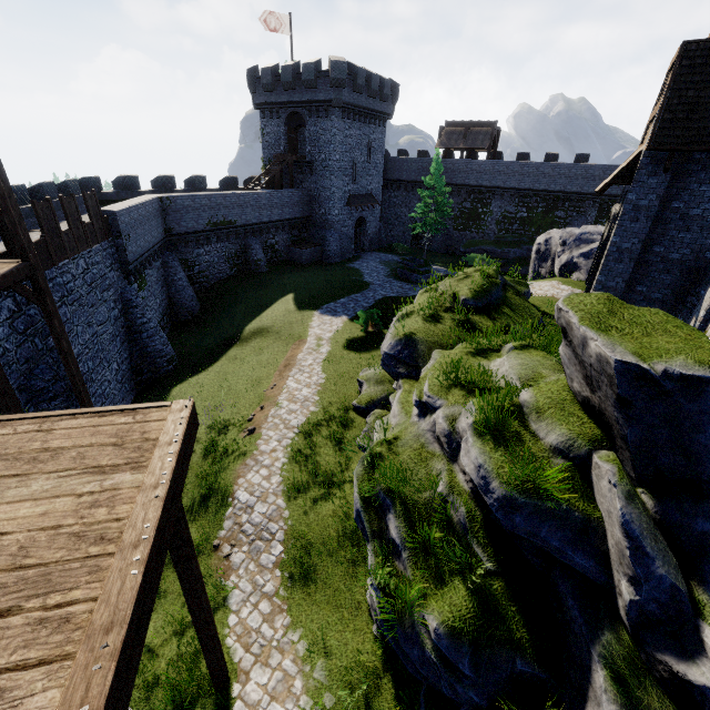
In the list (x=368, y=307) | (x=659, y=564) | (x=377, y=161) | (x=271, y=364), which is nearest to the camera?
(x=659, y=564)

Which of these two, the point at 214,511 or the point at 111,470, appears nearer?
the point at 111,470

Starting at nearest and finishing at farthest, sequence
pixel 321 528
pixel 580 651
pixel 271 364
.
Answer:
pixel 580 651 < pixel 321 528 < pixel 271 364

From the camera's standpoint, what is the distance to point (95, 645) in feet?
9.12

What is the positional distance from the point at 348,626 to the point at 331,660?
720mm

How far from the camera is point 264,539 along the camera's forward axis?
9867 millimetres

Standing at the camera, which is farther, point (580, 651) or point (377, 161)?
point (377, 161)

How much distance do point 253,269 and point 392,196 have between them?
78.7 feet

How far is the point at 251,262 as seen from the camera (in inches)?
1284

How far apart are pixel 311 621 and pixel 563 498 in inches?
252

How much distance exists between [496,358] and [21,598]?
8.82 m

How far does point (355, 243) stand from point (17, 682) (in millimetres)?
44117

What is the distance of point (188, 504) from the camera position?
11.5 m

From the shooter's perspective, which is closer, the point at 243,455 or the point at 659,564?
the point at 659,564

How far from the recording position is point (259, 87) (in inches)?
1380

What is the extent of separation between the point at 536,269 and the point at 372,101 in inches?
1004

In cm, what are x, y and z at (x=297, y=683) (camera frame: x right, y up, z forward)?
(-115, -660, 712)

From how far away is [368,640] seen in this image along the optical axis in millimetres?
7590

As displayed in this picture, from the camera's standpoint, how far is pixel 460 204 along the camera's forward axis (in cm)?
4281

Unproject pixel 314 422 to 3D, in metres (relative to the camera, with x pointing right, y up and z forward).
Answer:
(-1.60, -2.65, 14.00)

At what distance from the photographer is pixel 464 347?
32.2 feet

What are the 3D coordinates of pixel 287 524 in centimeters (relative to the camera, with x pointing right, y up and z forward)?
(-191, -482, 1012)

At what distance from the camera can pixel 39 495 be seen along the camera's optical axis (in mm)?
3998
